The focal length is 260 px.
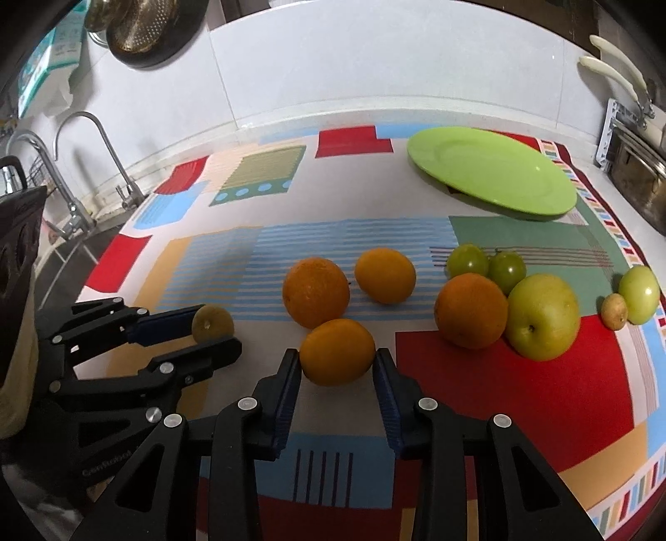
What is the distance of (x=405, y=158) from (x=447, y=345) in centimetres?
24.3

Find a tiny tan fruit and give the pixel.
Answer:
(615, 310)

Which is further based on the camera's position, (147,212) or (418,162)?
(147,212)

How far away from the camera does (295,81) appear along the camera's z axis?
0.302 meters

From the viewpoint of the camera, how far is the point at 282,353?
0.149 m

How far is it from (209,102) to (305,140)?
0.200m

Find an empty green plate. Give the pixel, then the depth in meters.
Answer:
(491, 173), 0.240 meters

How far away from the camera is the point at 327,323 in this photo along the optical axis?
116 millimetres

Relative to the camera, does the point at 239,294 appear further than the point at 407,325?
Yes

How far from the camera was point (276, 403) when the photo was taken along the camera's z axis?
0.077 m

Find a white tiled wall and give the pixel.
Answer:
(375, 58)

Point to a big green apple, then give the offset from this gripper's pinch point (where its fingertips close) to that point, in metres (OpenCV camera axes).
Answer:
[542, 316], offset (0.100, -0.021, -0.034)

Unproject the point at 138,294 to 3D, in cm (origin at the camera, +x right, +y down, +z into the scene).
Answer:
(-20.2, 0.9, 20.4)

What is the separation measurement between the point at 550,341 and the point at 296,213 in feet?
0.737

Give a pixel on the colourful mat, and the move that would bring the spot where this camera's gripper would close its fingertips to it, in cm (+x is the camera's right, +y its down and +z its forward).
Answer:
[520,387], offset (10.4, 2.1, -1.9)

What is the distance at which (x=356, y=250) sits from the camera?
19.3 cm

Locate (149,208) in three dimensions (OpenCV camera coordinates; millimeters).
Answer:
(-297, -123, 315)

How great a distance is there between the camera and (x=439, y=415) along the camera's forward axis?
6.8 centimetres

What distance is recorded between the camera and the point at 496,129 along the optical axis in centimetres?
30.3

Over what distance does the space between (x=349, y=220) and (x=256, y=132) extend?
0.288 m

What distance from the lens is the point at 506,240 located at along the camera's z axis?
0.587ft

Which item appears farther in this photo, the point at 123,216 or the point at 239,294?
the point at 123,216
